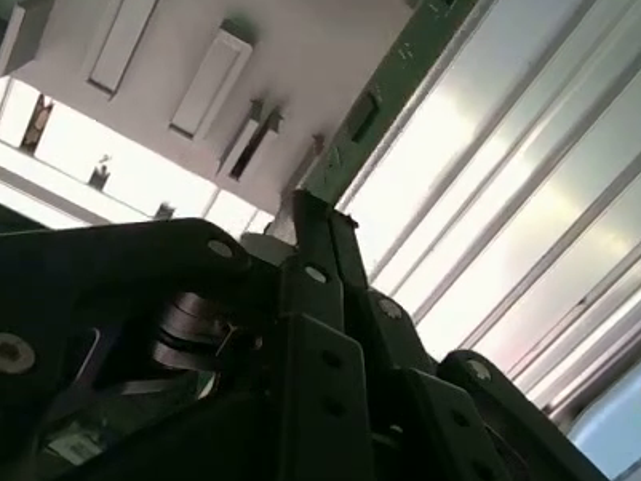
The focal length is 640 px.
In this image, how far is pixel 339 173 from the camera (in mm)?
174

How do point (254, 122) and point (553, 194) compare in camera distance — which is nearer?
point (254, 122)

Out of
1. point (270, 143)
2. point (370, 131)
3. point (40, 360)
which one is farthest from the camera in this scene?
point (270, 143)

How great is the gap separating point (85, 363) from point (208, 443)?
30mm

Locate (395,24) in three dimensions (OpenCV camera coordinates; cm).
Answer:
(3.4, -9.8, 29.7)

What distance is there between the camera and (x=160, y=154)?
32.3cm

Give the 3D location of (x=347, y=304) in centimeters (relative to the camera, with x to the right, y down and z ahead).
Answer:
(0.5, 1.3, 13.2)

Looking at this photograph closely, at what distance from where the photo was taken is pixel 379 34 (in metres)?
0.299

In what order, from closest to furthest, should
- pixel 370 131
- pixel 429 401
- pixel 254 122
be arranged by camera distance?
pixel 429 401
pixel 370 131
pixel 254 122

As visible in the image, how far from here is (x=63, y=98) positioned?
307 millimetres

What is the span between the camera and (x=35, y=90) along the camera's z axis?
0.312m

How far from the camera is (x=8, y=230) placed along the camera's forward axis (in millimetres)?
1252

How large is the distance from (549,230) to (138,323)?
296 millimetres

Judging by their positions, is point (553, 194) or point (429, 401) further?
point (553, 194)

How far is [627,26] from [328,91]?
0.142 m

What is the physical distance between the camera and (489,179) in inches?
13.53

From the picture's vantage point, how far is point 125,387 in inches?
4.08

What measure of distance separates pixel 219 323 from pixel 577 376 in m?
0.353

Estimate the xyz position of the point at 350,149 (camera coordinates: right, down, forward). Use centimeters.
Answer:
(0.8, -2.5, 17.6)

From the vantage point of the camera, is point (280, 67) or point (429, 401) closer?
point (429, 401)

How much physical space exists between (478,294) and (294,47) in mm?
180

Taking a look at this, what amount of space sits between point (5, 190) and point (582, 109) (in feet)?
1.001

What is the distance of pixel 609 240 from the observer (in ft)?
1.191
